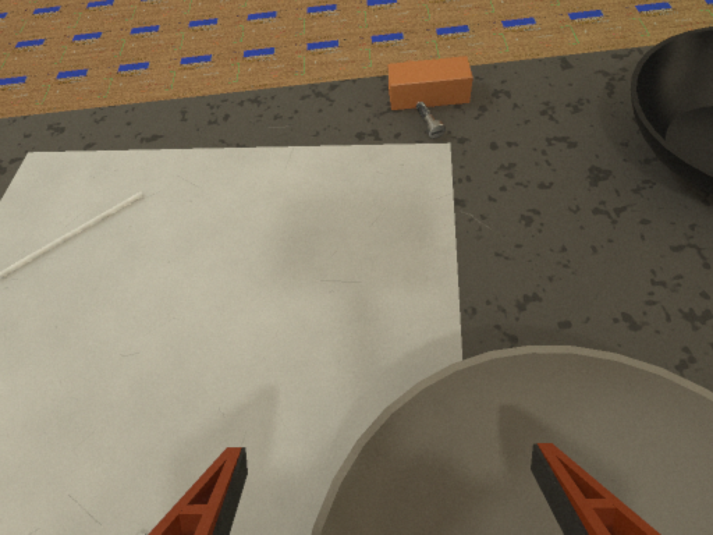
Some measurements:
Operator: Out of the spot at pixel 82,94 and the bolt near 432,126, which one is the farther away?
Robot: the spot at pixel 82,94
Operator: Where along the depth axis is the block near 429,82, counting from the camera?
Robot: 30.8 centimeters
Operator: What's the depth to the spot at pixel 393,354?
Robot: 23.5 centimeters
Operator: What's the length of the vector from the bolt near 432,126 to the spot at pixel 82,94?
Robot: 190.8 centimeters
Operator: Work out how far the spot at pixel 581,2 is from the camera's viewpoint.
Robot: 182.3 centimeters
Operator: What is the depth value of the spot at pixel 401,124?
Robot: 31.8 centimeters
